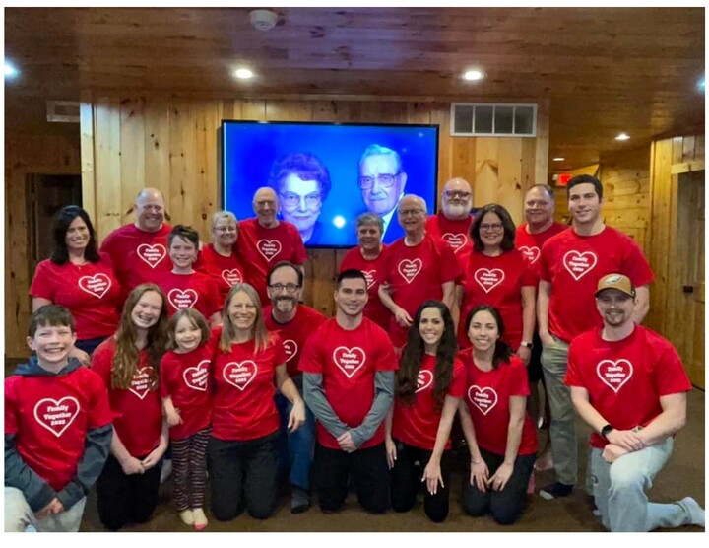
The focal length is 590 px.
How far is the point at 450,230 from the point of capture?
324 centimetres

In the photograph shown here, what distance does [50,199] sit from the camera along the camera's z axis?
18.6 ft

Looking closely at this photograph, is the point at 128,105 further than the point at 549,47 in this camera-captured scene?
Yes

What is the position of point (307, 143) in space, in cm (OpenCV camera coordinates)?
(-31, -88, 400)

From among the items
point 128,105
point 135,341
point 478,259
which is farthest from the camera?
point 128,105

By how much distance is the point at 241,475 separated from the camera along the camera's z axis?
2504mm

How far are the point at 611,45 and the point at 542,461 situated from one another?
82.6 inches

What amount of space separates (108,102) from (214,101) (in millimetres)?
680

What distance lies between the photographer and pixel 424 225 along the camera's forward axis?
3.01m

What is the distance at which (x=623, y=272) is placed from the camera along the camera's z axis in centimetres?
252

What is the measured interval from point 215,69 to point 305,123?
2.58ft

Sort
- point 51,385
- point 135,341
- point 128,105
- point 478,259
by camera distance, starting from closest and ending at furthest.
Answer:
point 51,385 → point 135,341 → point 478,259 → point 128,105

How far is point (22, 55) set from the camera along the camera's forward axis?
3.13 metres

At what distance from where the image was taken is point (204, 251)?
309 cm

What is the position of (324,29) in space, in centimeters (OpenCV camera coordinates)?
(-14, -111, 270)

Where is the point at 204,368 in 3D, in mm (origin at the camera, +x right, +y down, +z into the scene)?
(-619, 388, 2451)

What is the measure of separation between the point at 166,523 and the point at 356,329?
111 cm

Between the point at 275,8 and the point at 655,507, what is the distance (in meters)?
2.53

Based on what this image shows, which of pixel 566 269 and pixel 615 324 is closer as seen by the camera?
pixel 615 324

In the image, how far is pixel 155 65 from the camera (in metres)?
3.30

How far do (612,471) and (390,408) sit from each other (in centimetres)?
87

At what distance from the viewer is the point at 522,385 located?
2.46 m

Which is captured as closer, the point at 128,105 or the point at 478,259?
the point at 478,259
